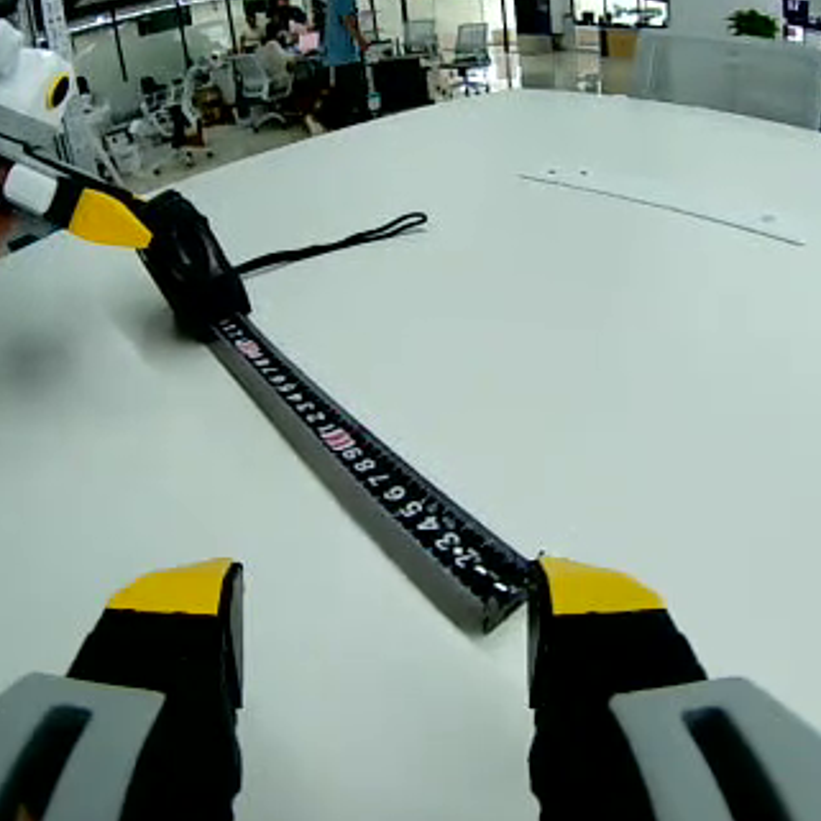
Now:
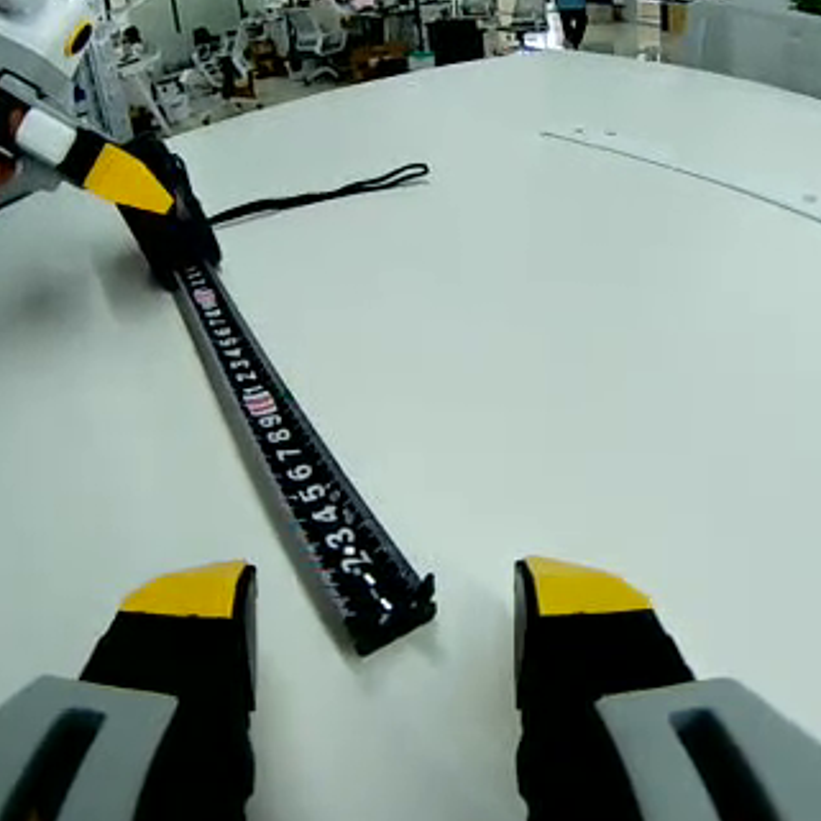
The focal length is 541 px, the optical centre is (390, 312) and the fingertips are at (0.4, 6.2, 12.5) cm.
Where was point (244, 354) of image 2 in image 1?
[306, 397]
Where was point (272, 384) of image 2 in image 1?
[339, 421]
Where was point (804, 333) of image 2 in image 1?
[781, 340]
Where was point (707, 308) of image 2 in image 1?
[696, 326]
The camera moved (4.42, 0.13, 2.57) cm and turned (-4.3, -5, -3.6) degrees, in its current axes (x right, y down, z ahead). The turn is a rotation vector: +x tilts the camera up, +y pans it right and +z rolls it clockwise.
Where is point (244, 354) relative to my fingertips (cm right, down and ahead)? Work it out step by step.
Match in image 1: (306, 397)
Lens distortion: small
Corrected for the turn = (306, 397) rotated by (4.3, 5, 3.6) degrees = (351, 351)
Disparity in x = 351 - 244 = 107 px
Pixels from centre = 351 - 390 = -39 px
Depth = (focal length * move right - pixels from centre * move ahead) / disparity = (541 * 4.42 - (-39) * 2.57) / 107 = (2391.22 - (-100.23)) / 107 = 2491.45 / 107 = 23.3 cm
Right of the camera ≈ -6.5 cm
Down from the camera ≈ 1.9 cm
Offset = (right, down, depth) - fingertips = (-6.5, 1.9, 23.3) - (0.4, 6.2, 12.5) = (-6.9, -4.3, 10.8) cm
If I closed now, would that point be between the fingertips? no
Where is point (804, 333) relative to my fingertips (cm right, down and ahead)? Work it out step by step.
Match in image 1: (781, 340)
Lens distortion: too large to triangulate
Depth by eye ≈ 20.5 cm
Right of the camera ≈ 19.9 cm
Down from the camera ≈ 1.0 cm
Offset = (right, down, depth) - fingertips = (19.9, 1.0, 20.5) - (0.4, 6.2, 12.5) = (19.5, -5.2, 8.0) cm
If I closed now, would that point be between the fingertips? no
